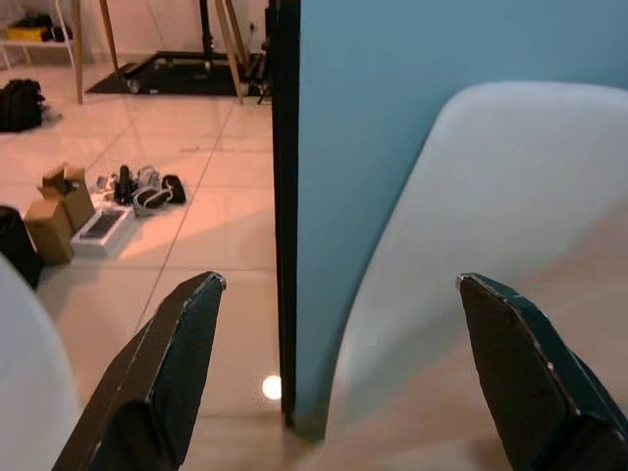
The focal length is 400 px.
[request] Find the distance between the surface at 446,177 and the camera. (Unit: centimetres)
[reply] 47 centimetres
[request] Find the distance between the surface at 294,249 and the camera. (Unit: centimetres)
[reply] 62 centimetres
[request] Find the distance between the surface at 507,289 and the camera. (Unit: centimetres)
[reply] 9 centimetres
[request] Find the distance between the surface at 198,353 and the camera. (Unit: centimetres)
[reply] 9 centimetres
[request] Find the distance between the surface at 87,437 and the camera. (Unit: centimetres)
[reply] 6 centimetres
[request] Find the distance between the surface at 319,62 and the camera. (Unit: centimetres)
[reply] 44 centimetres
